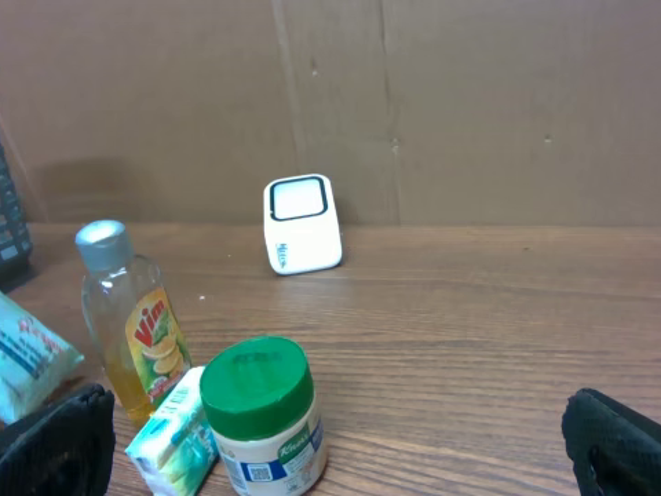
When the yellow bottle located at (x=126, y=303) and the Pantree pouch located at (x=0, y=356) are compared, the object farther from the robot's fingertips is the Pantree pouch.
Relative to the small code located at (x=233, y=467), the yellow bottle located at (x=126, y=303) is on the left in the image.
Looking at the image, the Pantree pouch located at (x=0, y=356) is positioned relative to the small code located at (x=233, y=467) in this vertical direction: up.
